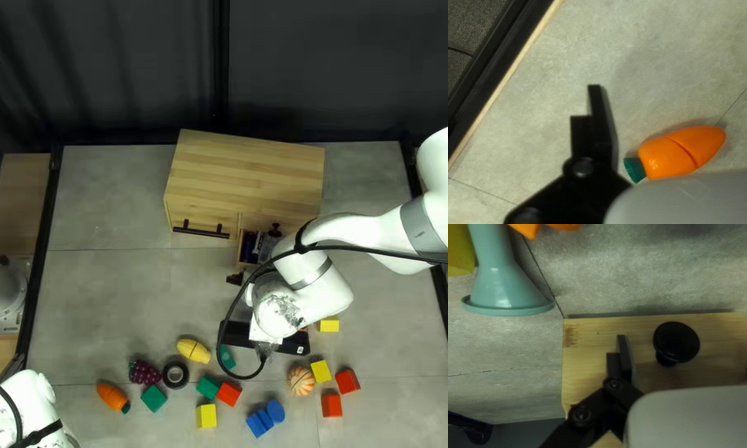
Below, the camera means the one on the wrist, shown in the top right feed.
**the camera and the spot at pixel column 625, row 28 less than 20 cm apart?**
no

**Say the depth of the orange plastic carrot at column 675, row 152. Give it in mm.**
276 mm

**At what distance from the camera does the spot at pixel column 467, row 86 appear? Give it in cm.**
24.3 cm

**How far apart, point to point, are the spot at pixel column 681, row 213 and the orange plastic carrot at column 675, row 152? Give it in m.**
0.204 m

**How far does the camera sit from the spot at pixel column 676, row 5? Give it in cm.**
25.2 cm

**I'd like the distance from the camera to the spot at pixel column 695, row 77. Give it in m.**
0.284 m

